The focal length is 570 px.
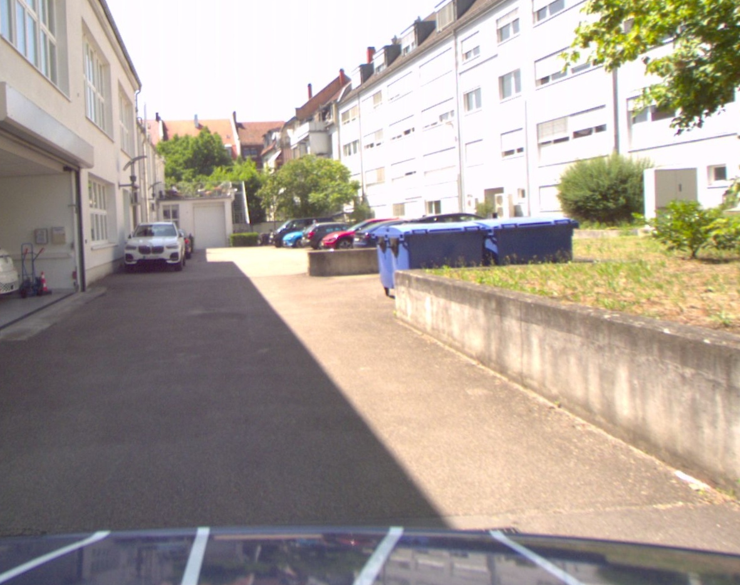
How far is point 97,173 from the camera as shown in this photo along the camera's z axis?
15083 millimetres

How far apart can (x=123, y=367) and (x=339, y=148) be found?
5174 cm

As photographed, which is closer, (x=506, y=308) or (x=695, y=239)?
(x=506, y=308)

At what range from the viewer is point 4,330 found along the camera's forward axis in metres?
8.54

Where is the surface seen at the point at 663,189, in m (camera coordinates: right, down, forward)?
(7.02, -2.71, 17.18)

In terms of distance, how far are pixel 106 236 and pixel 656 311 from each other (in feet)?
54.7

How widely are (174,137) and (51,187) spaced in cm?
6373

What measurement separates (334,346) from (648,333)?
150 inches

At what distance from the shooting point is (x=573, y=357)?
472 centimetres

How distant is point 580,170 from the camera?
21.9 m

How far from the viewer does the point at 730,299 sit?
630cm

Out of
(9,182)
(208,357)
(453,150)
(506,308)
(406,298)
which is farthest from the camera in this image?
(453,150)

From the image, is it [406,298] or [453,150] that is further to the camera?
[453,150]

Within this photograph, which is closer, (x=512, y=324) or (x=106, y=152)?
(x=512, y=324)

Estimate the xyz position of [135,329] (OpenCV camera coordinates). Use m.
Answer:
(-3.88, 0.66, 8.86)

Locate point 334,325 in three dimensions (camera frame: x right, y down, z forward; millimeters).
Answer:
(-645, 508, 9083)

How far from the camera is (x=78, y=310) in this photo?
10.9 m

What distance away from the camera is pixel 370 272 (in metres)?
15.7

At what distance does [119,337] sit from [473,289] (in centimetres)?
507

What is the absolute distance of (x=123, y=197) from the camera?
1987cm

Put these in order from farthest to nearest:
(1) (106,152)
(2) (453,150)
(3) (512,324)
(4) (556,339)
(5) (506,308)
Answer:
(2) (453,150)
(1) (106,152)
(5) (506,308)
(3) (512,324)
(4) (556,339)

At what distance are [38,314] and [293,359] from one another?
6.56 m

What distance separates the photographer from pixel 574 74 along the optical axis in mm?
6230
